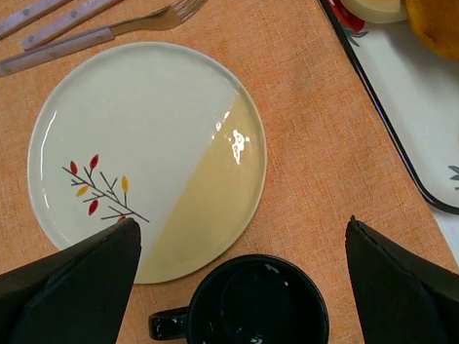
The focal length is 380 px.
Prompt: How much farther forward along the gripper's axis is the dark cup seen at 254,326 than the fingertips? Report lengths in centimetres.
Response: About 2.4 centimetres along the axis.

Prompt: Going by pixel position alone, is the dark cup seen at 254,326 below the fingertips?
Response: Yes.

